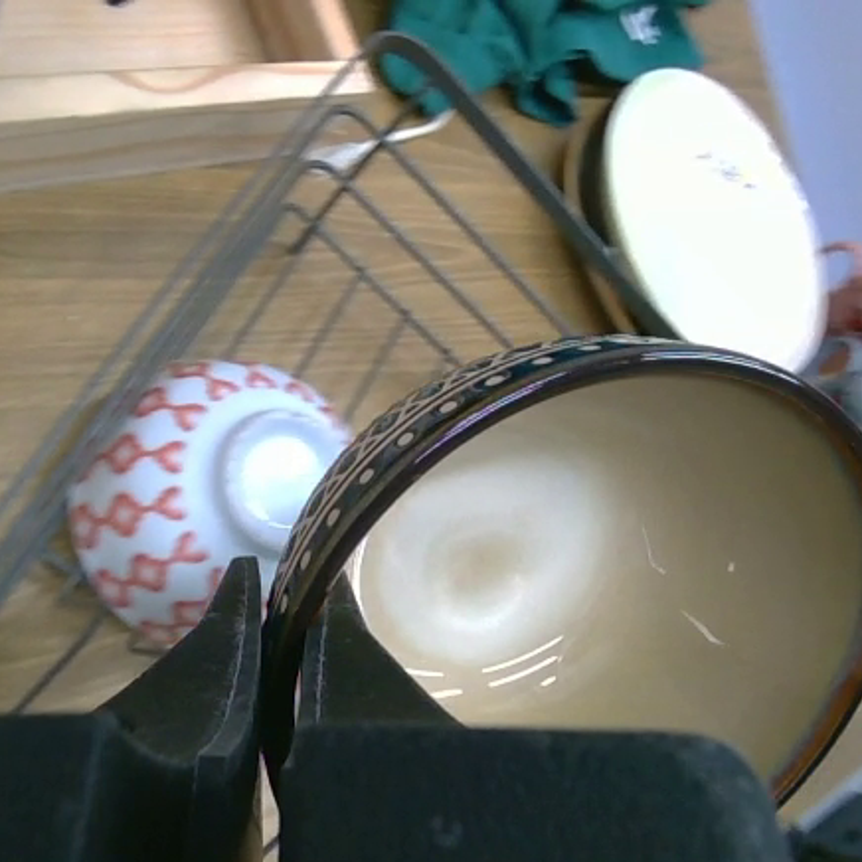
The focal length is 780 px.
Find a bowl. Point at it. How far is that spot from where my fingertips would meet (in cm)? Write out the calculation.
Where the fingertips would meet: pixel (296, 581), depth ≈ 14.9 cm
Bowl: pixel (202, 479), depth ≈ 25.2 cm
Forward = object depth - fingertip depth = 25.2 - 14.9 = 10.3 cm
Right of the fingertips ≈ -3.5 cm
Down from the fingertips ≈ -2.0 cm
Straight-line distance = √(forward² + right² + down²) = √(10.3² + (-3.5)² + (-2.0)²) = 11.1 cm
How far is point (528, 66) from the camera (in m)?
0.43
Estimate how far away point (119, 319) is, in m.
0.32
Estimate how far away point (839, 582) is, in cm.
13.8
